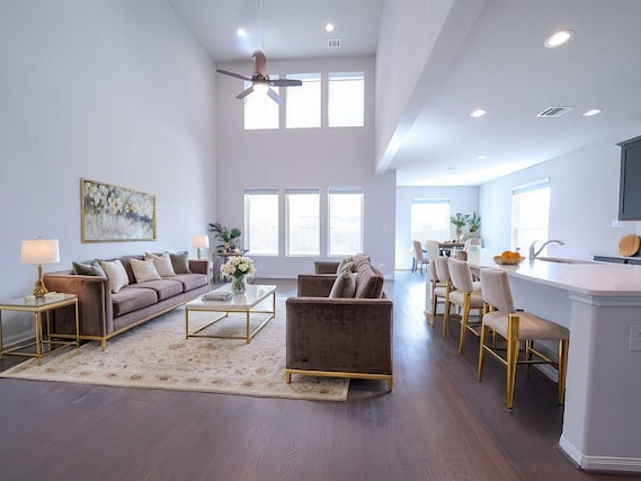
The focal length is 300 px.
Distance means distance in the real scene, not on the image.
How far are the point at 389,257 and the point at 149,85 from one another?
5.68 metres

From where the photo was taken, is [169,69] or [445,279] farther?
[169,69]

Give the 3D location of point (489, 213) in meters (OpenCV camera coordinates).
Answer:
(4.97, -0.79, 8.60)

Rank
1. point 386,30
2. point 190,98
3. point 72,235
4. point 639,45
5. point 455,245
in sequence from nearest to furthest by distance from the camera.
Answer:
point 639,45 < point 72,235 < point 386,30 < point 190,98 < point 455,245

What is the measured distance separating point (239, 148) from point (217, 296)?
4831 millimetres

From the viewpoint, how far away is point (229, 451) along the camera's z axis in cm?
167

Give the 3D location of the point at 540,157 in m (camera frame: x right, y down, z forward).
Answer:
(4.41, -1.67, 5.85)

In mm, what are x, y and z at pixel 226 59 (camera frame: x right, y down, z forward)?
(-2176, -4252, 7068)

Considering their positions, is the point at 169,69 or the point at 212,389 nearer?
the point at 212,389

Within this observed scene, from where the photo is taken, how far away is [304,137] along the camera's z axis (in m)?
7.01

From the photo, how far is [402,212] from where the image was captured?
9.27 m

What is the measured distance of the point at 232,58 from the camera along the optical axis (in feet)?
23.0

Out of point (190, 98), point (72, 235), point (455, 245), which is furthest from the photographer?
point (455, 245)

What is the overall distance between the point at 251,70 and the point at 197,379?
708 cm

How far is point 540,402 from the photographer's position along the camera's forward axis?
81.7 inches

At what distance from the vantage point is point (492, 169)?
22.9 ft

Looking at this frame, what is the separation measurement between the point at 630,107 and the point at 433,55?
10.4 ft

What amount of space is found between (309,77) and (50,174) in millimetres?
5439

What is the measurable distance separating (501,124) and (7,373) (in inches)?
232

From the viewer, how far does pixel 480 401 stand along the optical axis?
210cm

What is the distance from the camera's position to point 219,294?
3.45m

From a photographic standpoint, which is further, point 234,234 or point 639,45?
point 234,234

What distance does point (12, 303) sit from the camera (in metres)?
2.77
